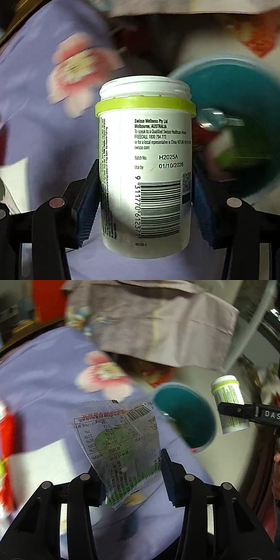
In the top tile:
**Give me the range from the camera to the white bottle seen at <146, 165>. In cm, please.**
8.6

**How wide is the white bottle seen at <146, 165> where the fingers would close on it (cm)?**
4.6

